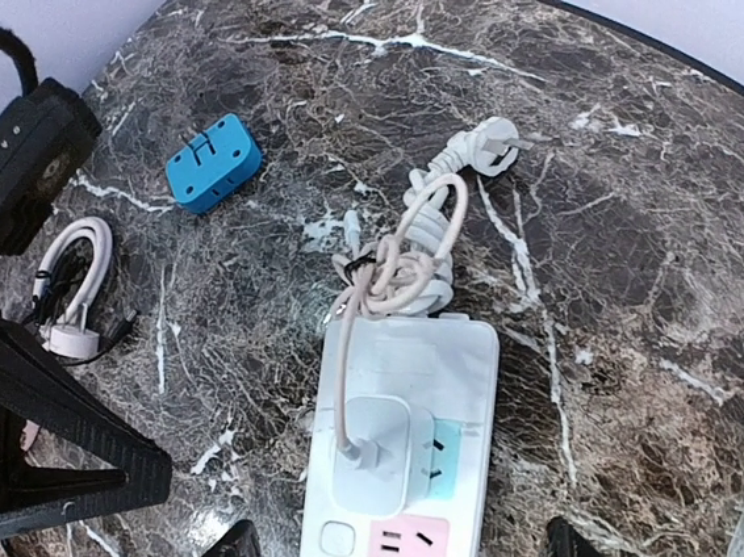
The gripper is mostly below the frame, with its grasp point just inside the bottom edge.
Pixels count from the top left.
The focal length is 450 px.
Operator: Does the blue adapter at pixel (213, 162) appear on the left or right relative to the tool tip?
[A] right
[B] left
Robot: [B]
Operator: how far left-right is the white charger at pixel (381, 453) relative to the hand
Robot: 0.6 cm to the left
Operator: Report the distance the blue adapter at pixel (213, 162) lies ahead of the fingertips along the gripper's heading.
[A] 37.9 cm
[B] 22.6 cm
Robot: [B]
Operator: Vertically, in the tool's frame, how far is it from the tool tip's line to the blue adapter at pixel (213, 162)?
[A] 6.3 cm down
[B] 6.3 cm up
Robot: [B]
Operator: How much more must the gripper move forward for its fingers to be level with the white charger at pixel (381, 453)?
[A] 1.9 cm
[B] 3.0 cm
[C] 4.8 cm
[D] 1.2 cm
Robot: [C]
